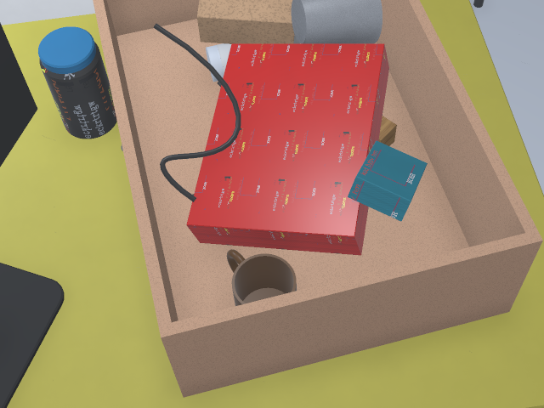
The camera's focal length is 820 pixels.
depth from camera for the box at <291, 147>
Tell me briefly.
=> Close to 99.9 cm.
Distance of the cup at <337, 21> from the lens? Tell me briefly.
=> Approximately 104.2 cm.
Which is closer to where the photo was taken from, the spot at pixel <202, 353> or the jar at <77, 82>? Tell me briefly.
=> The spot at pixel <202, 353>.
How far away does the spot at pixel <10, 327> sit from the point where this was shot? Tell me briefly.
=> Roughly 99.1 cm.
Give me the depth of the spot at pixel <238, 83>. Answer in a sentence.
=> I'd say 106.3 cm.
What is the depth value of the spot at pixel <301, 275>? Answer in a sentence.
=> That's 102.2 cm.
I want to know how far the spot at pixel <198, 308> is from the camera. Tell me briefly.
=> Somewhere near 100.3 cm.
